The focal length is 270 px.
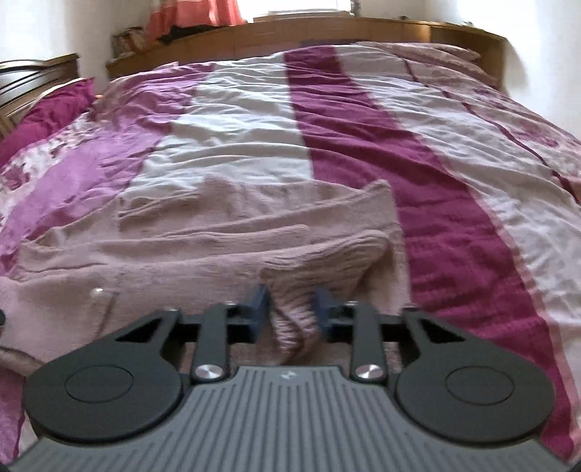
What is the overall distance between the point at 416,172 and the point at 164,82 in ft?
3.222

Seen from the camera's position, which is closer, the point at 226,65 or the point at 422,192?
the point at 422,192

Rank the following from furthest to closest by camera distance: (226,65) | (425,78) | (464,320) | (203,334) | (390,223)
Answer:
(226,65), (425,78), (390,223), (464,320), (203,334)

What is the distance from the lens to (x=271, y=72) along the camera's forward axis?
77.6cm

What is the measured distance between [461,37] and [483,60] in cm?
24.2

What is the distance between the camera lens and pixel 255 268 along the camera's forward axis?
15.5 centimetres

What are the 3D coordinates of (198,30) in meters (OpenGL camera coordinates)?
(-0.782, 1.674, -1.773)

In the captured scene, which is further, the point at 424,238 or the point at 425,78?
the point at 425,78

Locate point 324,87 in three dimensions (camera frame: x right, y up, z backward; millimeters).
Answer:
(89, 367, -648)

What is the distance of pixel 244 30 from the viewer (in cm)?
175.4

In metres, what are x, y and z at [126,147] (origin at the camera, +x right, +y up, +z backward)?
(-0.383, 0.184, -0.532)

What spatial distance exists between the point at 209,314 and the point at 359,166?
279 millimetres

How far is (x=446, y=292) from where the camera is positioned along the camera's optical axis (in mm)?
182

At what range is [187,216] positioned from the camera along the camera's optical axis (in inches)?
11.29

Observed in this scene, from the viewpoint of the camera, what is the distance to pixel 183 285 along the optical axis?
0.154 m

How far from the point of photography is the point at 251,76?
0.768 m

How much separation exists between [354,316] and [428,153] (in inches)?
12.68

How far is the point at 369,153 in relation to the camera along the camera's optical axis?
337mm

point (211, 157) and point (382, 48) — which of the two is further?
point (382, 48)

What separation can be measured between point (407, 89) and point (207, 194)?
0.579 meters

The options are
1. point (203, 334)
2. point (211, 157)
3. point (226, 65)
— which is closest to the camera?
point (203, 334)

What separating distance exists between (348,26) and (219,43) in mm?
1077

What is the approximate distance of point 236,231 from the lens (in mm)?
248
